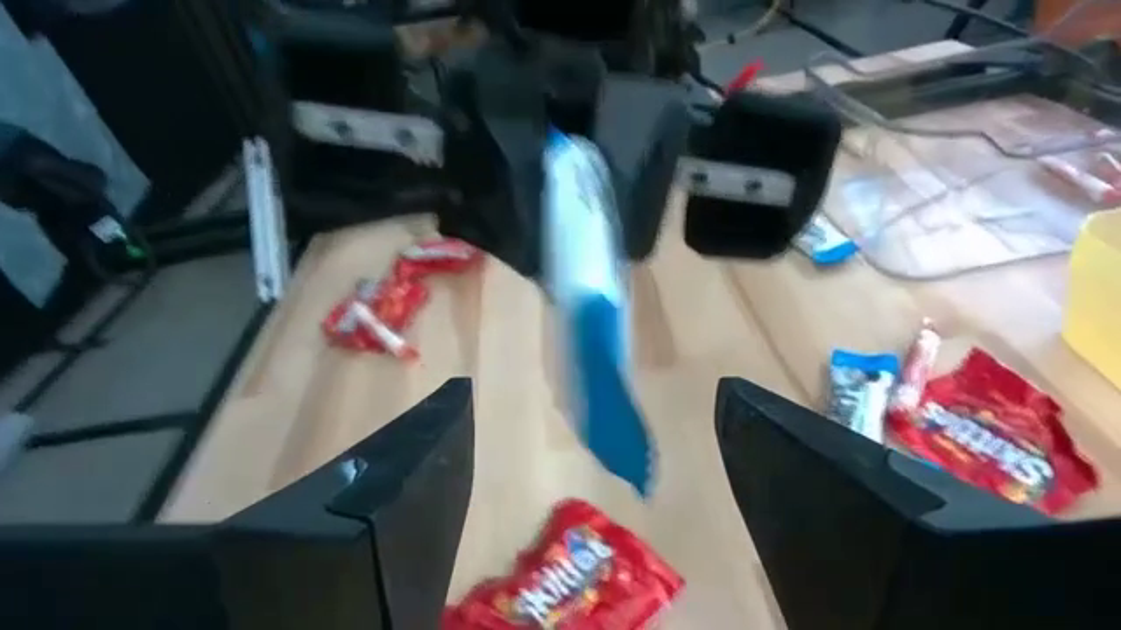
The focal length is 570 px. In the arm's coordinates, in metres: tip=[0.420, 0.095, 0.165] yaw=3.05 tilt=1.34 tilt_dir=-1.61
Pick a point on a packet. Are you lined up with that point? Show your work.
Packet: at (983, 429)
Spot straight below the gripper: (610, 407)
Offset right in the image ≈ 0.161 m
Offset up in the image ≈ 0.108 m (as if seen from straight overhead; perspective puts the point's pixel below the landing spot)
Image right, in the arm's axes = (cos(yaw), sin(yaw)) = (cos(3.05), sin(3.05)) = (-0.996, 0.091)
Image up, in the arm's axes = (-sin(yaw), cos(yaw)) = (-0.091, -0.996)
Move = offset right × image right + offset up × image up = 0.161 × (-0.996, 0.091) + 0.108 × (-0.091, -0.996) = (-0.170, -0.093) m
New position = tip + move = (0.420, 0.095) + (-0.170, -0.093) = (0.250, 0.002) m
Distance to move = √((-0.170)² + (-0.093)²) = 0.194 m
Lined up (within 0.02 m)? 0.194 ≥ 0.02, so no
